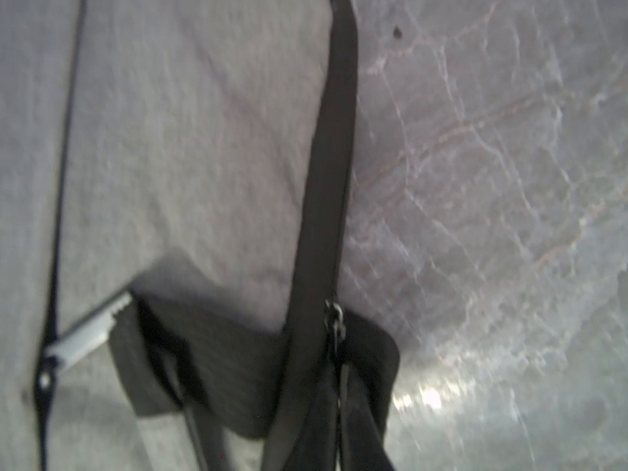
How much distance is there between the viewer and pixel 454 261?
9.5cm

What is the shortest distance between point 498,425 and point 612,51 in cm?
12.9

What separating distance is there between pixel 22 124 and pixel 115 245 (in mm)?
43

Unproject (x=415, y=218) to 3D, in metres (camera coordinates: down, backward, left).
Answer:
(-0.006, -0.096, -0.038)

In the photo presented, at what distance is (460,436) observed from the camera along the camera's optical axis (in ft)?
0.332

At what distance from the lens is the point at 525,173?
88 millimetres

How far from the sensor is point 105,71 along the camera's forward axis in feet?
0.271

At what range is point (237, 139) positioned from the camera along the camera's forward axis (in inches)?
3.34

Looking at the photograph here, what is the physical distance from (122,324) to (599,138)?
163 mm

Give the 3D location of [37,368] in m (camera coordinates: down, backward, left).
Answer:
(0.038, -0.088, 0.085)

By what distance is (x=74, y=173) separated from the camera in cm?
8.2

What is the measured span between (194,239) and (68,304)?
42mm

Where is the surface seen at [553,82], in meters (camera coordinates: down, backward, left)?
(-0.048, -0.083, -0.081)

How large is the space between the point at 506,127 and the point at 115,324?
0.139 metres

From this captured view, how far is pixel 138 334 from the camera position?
0.082 m

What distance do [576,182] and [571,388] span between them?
7.1 cm

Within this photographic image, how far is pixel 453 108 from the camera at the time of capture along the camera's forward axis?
90 millimetres

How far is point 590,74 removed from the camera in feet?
0.267
